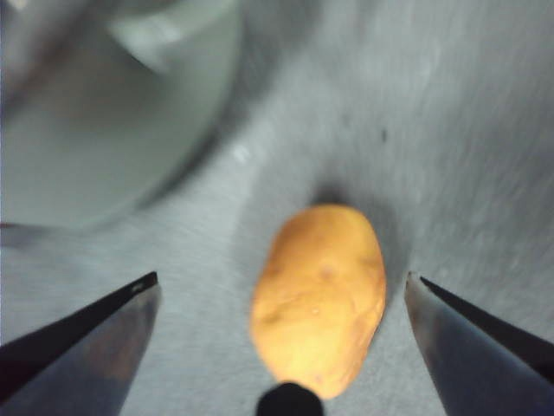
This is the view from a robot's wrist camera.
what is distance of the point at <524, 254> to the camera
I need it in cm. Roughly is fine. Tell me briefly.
The range from the camera to the point at <524, 254> is 21 centimetres.
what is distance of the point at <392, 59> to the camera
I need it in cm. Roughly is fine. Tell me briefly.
The range from the camera to the point at <392, 59> is 24 centimetres.
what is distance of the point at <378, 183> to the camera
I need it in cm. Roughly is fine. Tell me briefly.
The range from the camera to the point at <378, 183> is 23 centimetres.
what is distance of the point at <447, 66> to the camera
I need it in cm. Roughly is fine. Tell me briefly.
The range from the camera to the point at <447, 66> is 23 centimetres.
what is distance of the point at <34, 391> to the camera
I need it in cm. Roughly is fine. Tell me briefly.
The range from the camera to the point at <34, 391> is 7 centimetres.
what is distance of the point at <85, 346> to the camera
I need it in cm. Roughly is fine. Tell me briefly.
The range from the camera to the point at <85, 346> is 9 centimetres.
